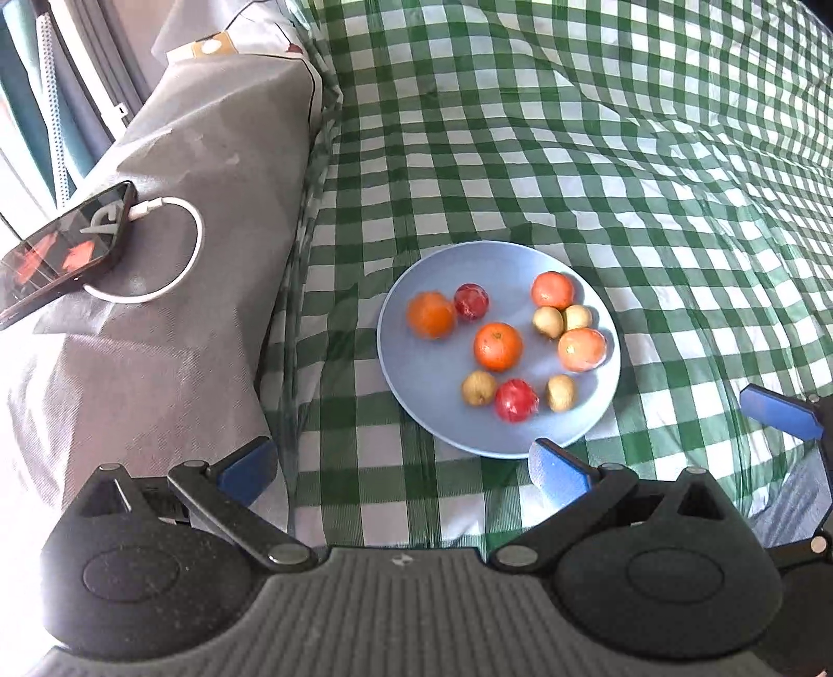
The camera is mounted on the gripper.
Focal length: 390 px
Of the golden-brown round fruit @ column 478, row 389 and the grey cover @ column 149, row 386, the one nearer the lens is the grey cover.
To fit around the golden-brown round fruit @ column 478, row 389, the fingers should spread 27 millimetres.
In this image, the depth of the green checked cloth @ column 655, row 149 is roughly 452 millimetres.
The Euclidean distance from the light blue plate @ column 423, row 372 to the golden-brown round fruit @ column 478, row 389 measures 45 millimetres.
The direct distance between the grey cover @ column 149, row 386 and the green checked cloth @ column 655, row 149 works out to 678 millimetres.
